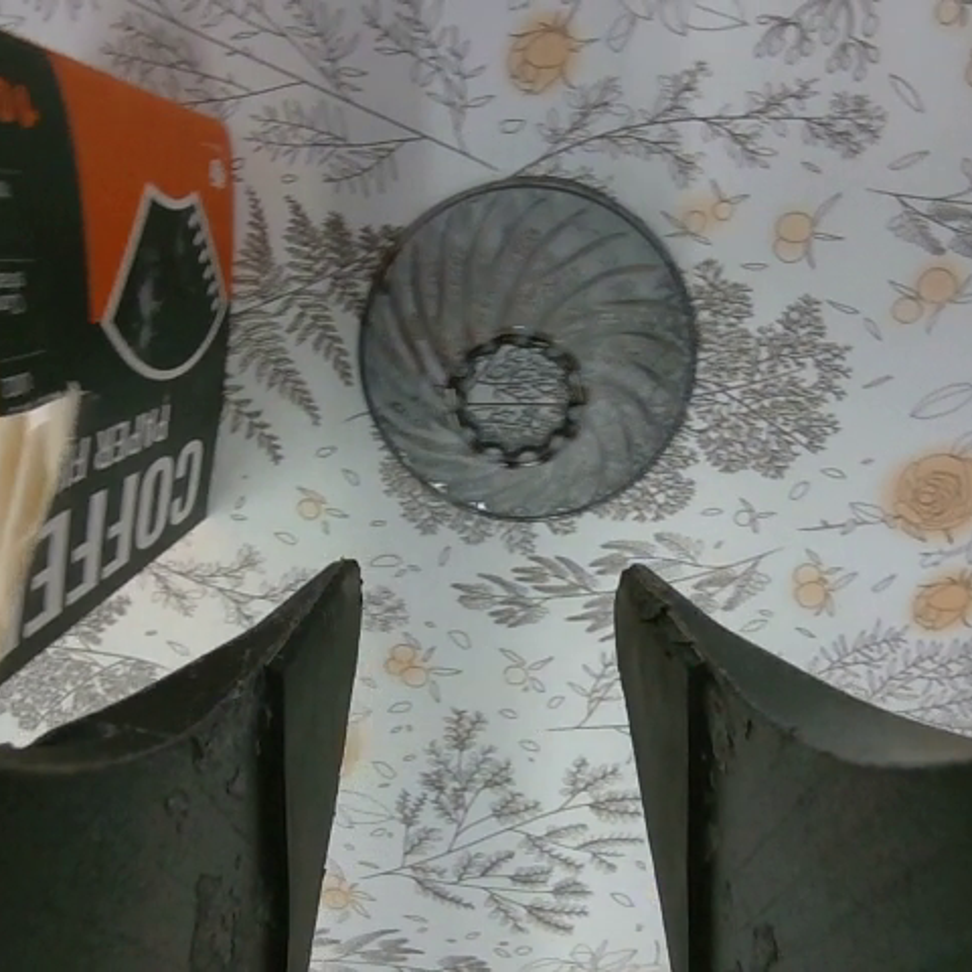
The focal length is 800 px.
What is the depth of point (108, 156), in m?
0.176
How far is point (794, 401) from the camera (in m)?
0.256
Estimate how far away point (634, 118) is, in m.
0.237
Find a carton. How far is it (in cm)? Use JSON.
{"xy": [39, 389], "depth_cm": 15.3}
